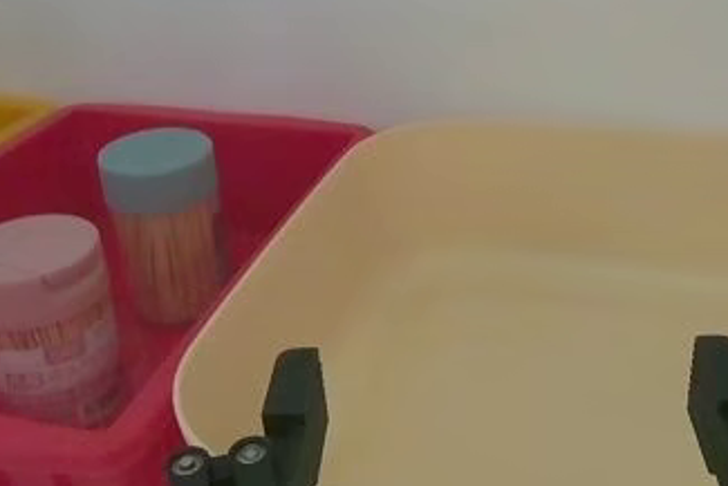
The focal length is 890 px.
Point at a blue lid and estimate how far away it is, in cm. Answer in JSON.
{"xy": [160, 171], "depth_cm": 37.7}
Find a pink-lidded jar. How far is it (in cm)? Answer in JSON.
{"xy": [30, 276], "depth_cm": 30.2}
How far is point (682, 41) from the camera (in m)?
0.417
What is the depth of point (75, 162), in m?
0.476
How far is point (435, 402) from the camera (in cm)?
37.1
